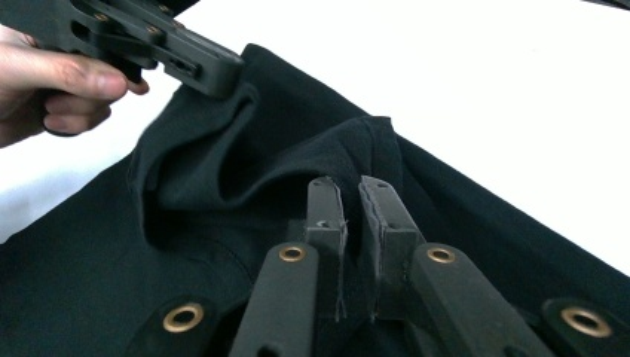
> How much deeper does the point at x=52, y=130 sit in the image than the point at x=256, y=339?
Roughly 171 millimeters
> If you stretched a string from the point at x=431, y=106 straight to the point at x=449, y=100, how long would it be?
Roughly 13 millimeters
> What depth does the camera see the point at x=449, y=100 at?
Roughly 233 millimeters
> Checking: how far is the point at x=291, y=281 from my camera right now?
Roughly 60 millimeters
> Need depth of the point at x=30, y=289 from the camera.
Roughly 241 millimeters
